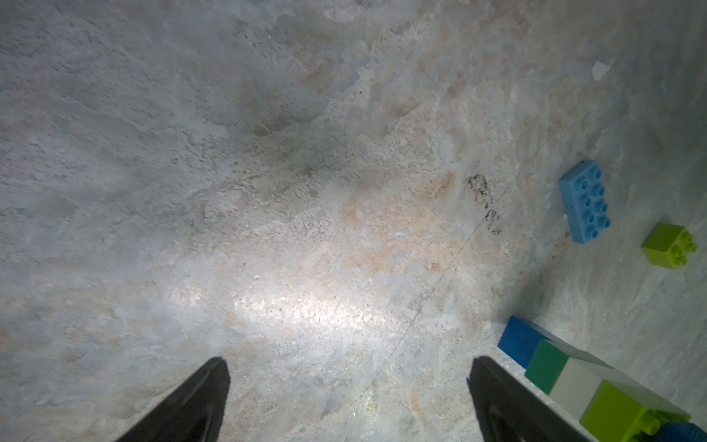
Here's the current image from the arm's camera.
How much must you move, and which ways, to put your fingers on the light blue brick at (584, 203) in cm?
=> right: 20.5 centimetres, up: 0.7 centimetres, forward: 13.8 centimetres
